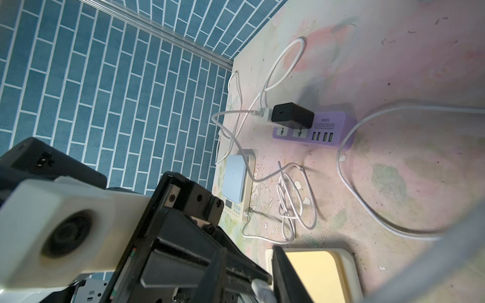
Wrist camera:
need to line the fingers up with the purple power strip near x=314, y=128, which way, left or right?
right
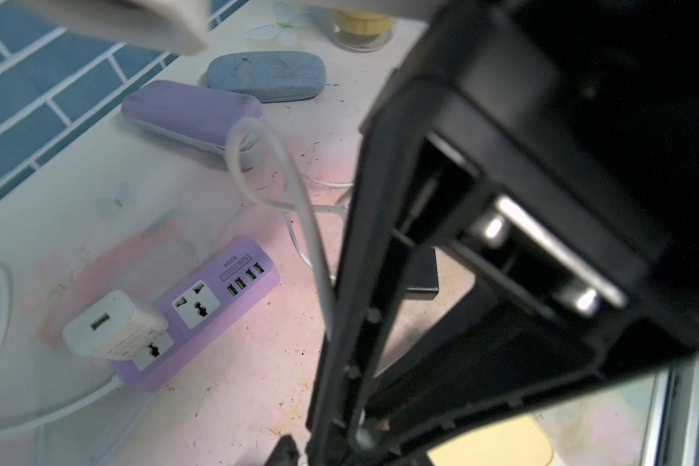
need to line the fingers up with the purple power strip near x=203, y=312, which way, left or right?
left
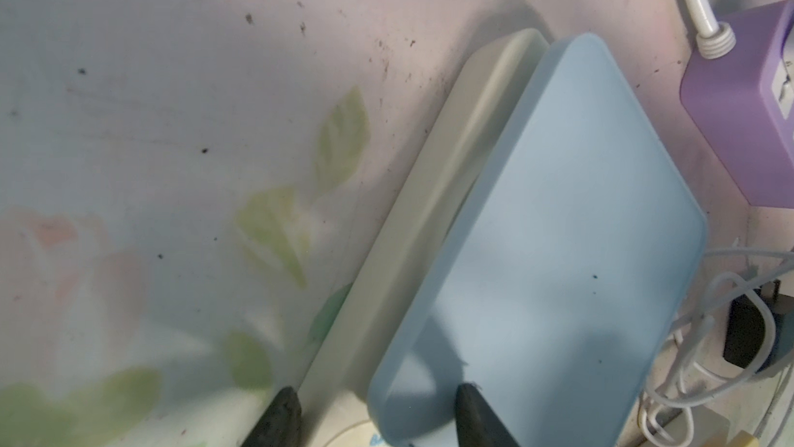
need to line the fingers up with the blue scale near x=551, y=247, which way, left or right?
right
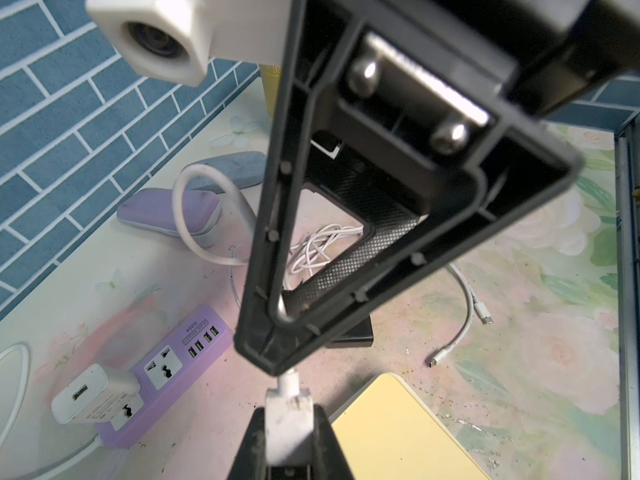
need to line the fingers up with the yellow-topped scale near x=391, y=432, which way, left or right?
right
